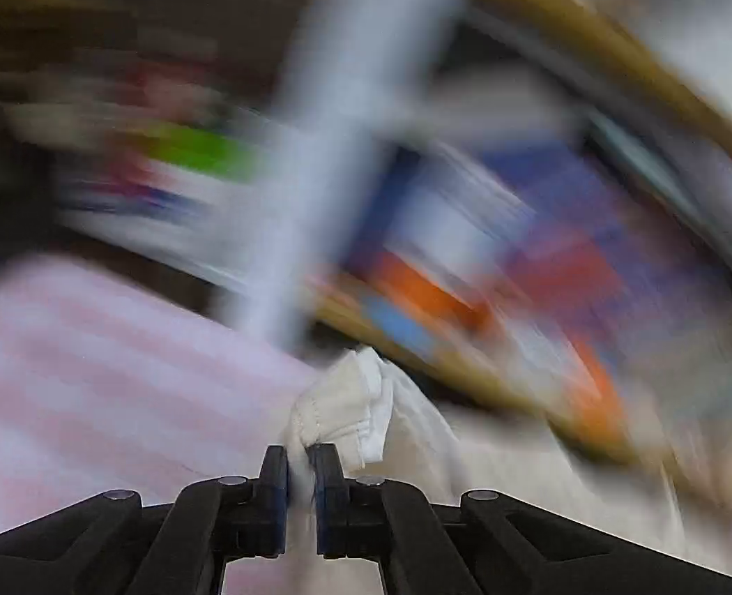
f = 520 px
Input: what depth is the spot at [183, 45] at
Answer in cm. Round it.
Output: 40
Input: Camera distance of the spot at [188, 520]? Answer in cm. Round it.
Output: 8
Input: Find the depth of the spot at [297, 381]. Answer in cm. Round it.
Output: 34
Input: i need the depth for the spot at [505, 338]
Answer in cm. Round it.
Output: 42
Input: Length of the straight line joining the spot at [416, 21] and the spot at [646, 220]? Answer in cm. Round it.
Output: 28
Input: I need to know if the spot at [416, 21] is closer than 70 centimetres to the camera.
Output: Yes
